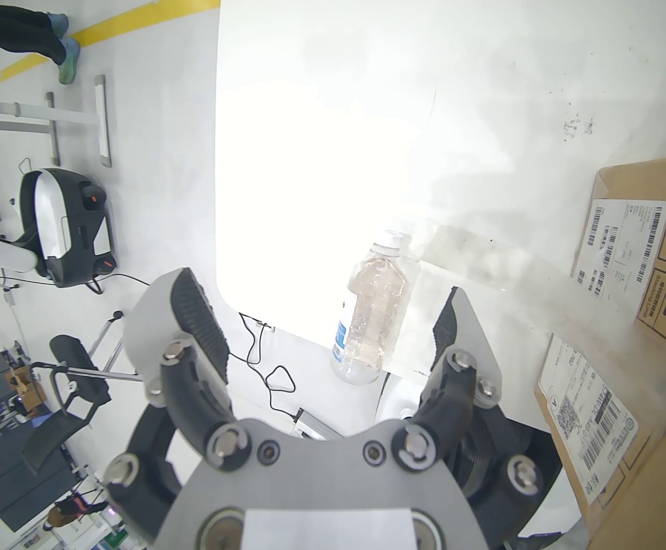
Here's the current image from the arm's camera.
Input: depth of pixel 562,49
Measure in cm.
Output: 18 centimetres
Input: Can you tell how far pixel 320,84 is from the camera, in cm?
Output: 27 centimetres
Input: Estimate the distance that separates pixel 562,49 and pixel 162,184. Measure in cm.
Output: 151 centimetres
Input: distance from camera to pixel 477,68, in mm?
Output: 212 millimetres
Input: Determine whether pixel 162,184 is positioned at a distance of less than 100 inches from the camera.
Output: yes
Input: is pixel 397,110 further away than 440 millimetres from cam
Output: no
